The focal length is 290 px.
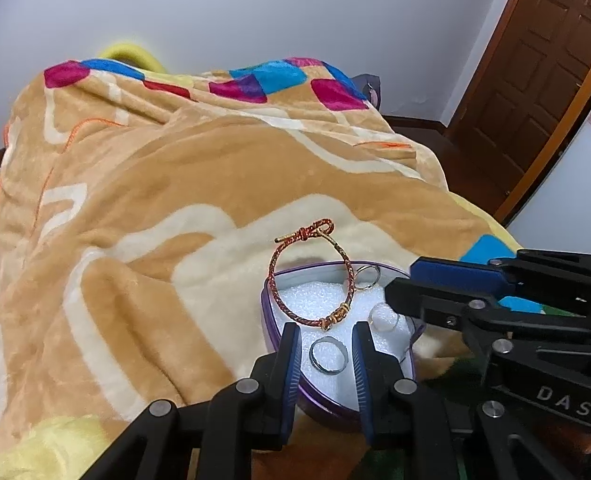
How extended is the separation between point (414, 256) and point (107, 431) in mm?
248

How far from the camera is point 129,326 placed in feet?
0.493

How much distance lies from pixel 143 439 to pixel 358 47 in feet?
5.467

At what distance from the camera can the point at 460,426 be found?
5.6 centimetres

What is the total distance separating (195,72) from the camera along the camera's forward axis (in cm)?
110.2

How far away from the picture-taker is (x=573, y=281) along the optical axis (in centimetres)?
9.1

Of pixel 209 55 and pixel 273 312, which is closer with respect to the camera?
pixel 273 312

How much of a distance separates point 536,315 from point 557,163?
118.0 cm

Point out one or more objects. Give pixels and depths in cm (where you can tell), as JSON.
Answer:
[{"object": "clear ring", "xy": [382, 318]}, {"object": "wooden door", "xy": [539, 72], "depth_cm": 104.2}, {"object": "red braided bracelet", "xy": [302, 279]}, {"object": "gold ring", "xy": [366, 278]}, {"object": "purple heart-shaped tin", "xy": [276, 332]}, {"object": "silver ring", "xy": [328, 356]}]

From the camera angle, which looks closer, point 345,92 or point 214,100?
point 214,100

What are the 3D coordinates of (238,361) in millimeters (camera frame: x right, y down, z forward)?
(-34, 69, 155)

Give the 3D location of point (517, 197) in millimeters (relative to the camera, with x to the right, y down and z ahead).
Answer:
(906, -194, 933)

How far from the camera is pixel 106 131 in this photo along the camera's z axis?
32.5cm

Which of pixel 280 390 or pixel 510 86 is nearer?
pixel 280 390

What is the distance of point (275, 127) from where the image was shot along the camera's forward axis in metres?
0.296

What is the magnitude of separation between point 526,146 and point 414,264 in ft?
6.081

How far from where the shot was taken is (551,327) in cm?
6.8

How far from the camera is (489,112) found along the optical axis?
1.495m
